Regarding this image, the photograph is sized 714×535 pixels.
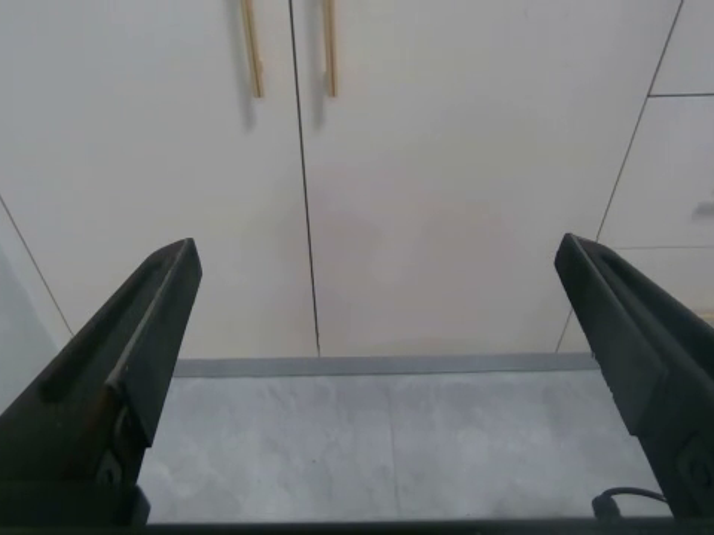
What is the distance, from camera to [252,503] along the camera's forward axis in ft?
2.408

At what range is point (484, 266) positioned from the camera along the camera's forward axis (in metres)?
0.680

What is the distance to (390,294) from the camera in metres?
0.708

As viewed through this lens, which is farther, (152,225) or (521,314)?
(521,314)

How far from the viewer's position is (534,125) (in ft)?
1.805

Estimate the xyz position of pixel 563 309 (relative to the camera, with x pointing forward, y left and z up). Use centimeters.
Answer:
(73.9, -30.9, -6.4)

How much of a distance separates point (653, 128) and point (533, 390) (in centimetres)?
48.6

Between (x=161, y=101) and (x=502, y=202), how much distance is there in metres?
0.414

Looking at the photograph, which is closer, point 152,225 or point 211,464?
point 152,225

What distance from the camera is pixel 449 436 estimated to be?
0.805 meters

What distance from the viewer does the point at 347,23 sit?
475 millimetres

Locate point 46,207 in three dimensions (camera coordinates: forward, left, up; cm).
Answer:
(59.3, 38.9, 7.5)

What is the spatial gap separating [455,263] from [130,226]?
0.434 metres

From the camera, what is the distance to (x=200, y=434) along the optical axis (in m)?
0.811

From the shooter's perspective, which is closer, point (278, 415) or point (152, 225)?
point (152, 225)

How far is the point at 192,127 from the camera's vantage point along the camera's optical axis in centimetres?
53.6

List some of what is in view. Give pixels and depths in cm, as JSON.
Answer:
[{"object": "double cabinet doors", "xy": [302, 164], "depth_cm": 57.2}]

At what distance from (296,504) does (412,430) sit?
0.222 m
